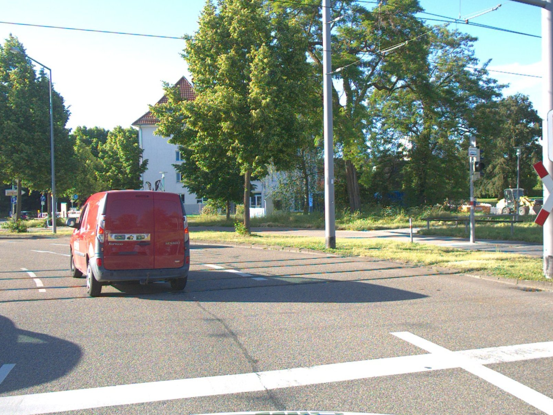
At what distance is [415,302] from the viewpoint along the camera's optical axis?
8783 mm

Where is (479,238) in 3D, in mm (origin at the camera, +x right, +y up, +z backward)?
(8089, -1181, -22365)

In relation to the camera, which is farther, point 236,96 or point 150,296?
point 236,96

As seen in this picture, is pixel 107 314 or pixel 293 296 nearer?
pixel 107 314

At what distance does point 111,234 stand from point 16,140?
28.4 m

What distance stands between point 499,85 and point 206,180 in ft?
66.2

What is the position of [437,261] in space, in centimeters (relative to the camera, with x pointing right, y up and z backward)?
(415, -133, -1447)

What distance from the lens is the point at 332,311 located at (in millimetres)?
8029

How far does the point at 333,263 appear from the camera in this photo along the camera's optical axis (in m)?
14.5

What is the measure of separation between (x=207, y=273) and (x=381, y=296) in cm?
471

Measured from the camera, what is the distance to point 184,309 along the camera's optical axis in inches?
325

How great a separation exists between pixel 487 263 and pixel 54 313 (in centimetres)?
1028

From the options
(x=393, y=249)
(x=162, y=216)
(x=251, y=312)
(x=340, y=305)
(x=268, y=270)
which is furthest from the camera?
(x=393, y=249)

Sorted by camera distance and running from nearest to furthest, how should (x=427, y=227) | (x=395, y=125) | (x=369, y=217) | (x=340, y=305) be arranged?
1. (x=340, y=305)
2. (x=427, y=227)
3. (x=369, y=217)
4. (x=395, y=125)

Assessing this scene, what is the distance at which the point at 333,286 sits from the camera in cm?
1043

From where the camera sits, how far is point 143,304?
8722 millimetres

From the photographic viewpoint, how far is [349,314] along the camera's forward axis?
785 cm

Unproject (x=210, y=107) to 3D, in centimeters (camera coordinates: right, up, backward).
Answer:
(-265, 386, -2242)

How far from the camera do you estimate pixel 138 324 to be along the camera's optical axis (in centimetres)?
724

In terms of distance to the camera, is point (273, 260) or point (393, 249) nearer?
point (273, 260)

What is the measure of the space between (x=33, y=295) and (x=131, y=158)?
22.6 meters

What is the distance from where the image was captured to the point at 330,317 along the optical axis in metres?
7.56

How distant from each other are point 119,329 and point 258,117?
15.7m
